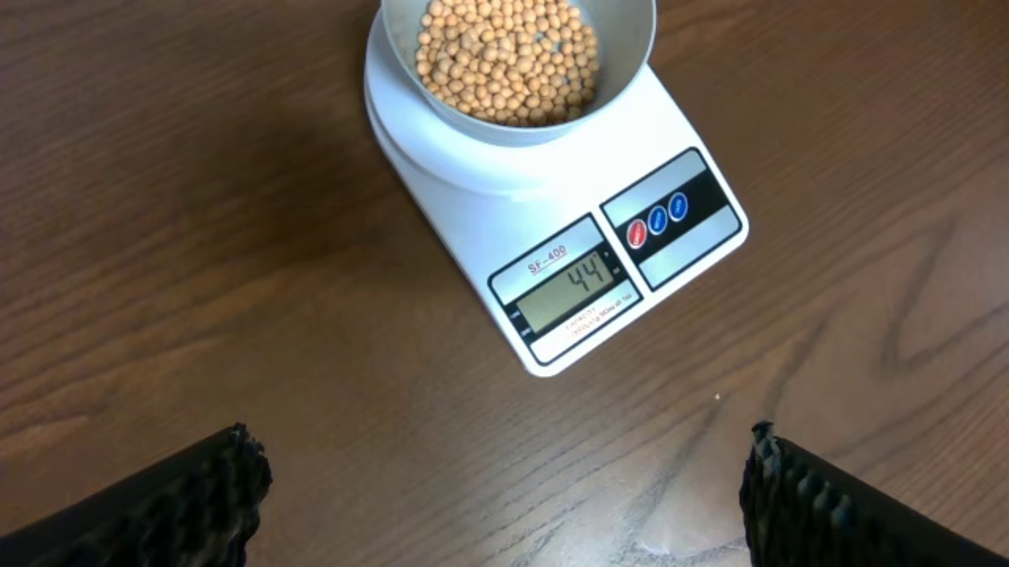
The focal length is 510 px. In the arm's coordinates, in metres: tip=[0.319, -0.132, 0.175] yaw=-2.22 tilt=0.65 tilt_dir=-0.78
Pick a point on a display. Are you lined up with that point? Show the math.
Display: at (576, 284)
Spot straight below the gripper: (472, 410)
Offset right in the picture: about 0.053 m
Offset up in the picture: about 0.066 m
Picture right, in the arm's axes = (cos(yaw), sin(yaw)) = (cos(-2.22), sin(-2.22)) = (-0.605, -0.797)
Picture up, in the arm's axes = (-sin(yaw), cos(yaw)) = (0.797, -0.605)
Move = offset right * picture right + offset up * picture up = 0.053 * (-0.605, -0.797) + 0.066 * (0.797, -0.605) = (0.021, -0.082) m
New position = tip + move = (0.319, -0.132) + (0.021, -0.082) = (0.340, -0.214) m
Length of the move = sqrt(0.021^2 + (-0.082)^2) = 0.085 m
Lined up (within 0.02 m)? 0.085 >= 0.02, so no
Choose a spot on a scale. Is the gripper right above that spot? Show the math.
Scale: at (584, 221)
Spot straight below the gripper: (472, 410)
Offset right in the picture: about 0.056 m
Offset up in the picture: about 0.099 m
Picture right, in the arm's axes = (cos(yaw), sin(yaw)) = (cos(-2.22), sin(-2.22)) = (-0.605, -0.797)
Picture up, in the arm's axes = (-sin(yaw), cos(yaw)) = (0.797, -0.605)
Move = offset right * picture right + offset up * picture up = 0.056 * (-0.605, -0.797) + 0.099 * (0.797, -0.605) = (0.045, -0.105) m
New position = tip + move = (0.319, -0.132) + (0.045, -0.105) = (0.364, -0.237) m
Length of the move = sqrt(0.045^2 + (-0.105)^2) = 0.114 m
Lined up (within 0.02 m)? 0.114 >= 0.02, so no
